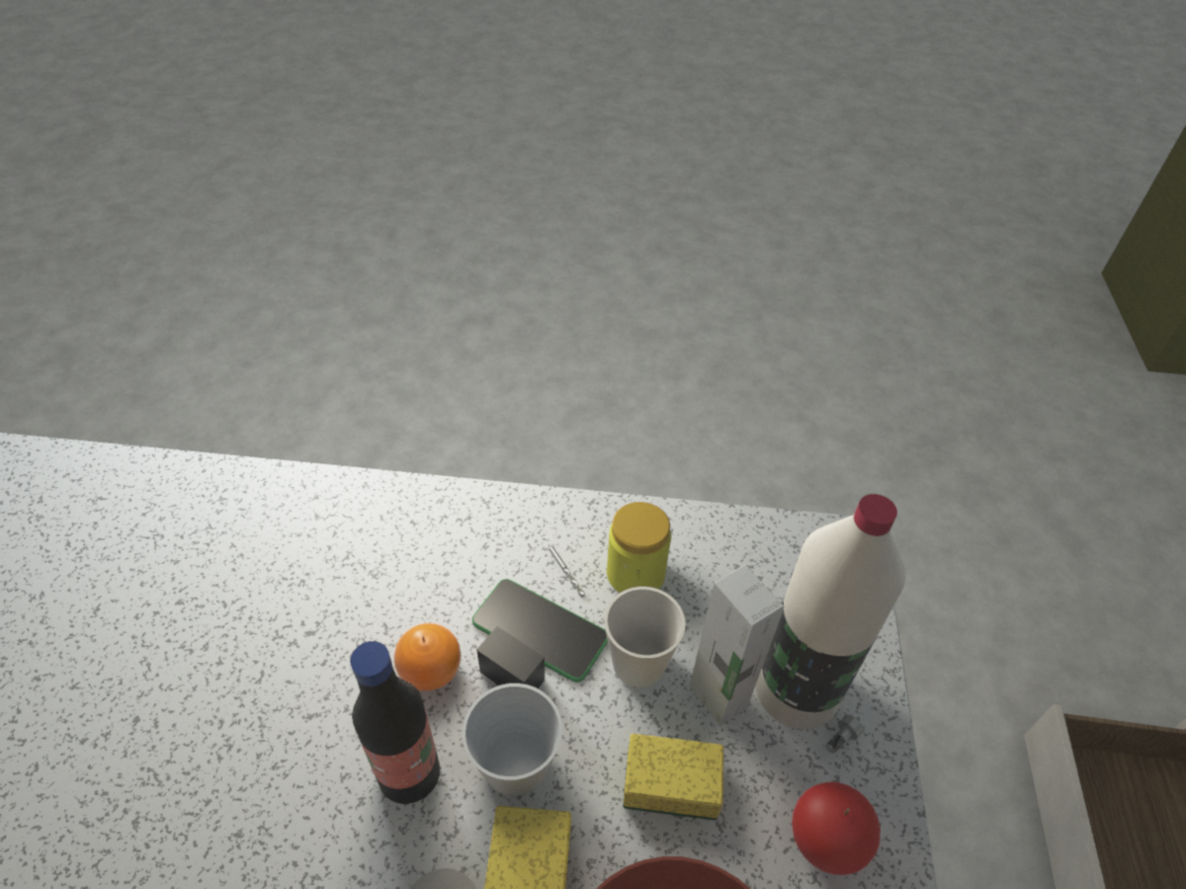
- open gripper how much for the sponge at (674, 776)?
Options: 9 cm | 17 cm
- 9 cm
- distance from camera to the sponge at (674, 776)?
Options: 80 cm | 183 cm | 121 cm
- 80 cm
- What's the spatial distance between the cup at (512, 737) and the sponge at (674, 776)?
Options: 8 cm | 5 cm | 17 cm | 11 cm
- 17 cm
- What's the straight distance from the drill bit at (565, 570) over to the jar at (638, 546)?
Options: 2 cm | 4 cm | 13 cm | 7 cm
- 13 cm
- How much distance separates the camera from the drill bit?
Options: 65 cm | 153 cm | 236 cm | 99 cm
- 99 cm
